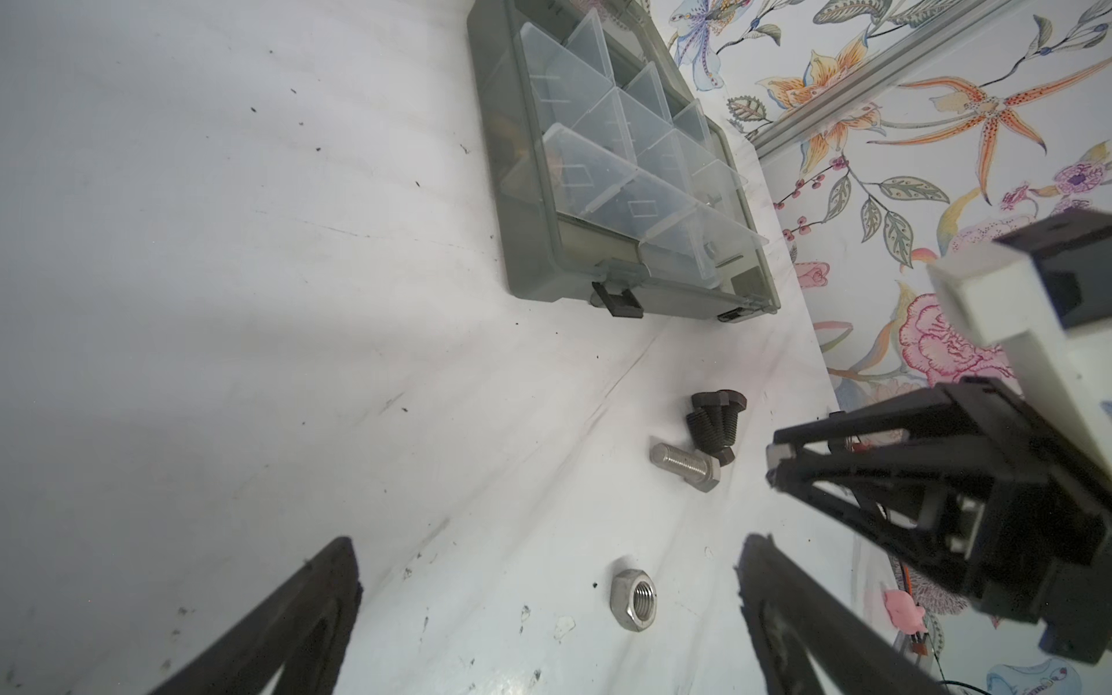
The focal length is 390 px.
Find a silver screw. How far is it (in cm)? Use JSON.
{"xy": [701, 469], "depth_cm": 26.5}
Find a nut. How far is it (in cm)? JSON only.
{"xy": [631, 587], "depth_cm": 20.2}
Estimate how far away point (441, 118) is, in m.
0.226
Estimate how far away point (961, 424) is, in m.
0.185
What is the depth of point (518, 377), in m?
0.209
